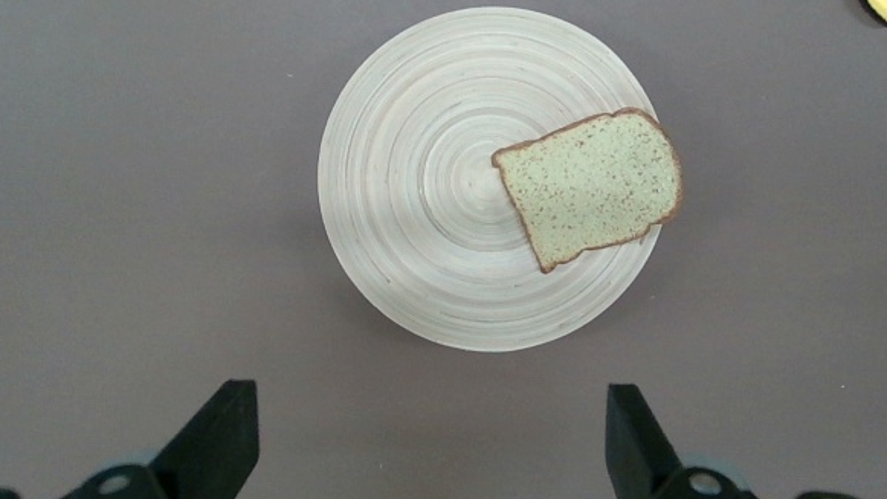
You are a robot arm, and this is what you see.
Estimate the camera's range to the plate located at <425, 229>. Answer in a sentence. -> The range from the camera to the plate located at <425, 229> is 0.538 m.
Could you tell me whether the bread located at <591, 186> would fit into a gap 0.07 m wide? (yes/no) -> no
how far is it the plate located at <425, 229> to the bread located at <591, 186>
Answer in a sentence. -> As the crow flies, the plate located at <425, 229> to the bread located at <591, 186> is 0.154 m.
